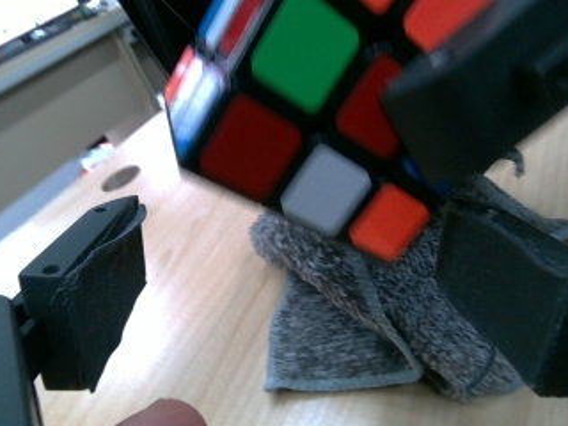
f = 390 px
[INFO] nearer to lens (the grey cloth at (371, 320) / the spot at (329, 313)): the grey cloth at (371, 320)
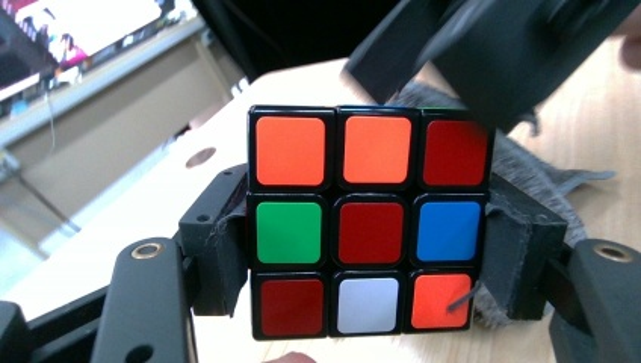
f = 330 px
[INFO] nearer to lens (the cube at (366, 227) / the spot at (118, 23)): the cube at (366, 227)
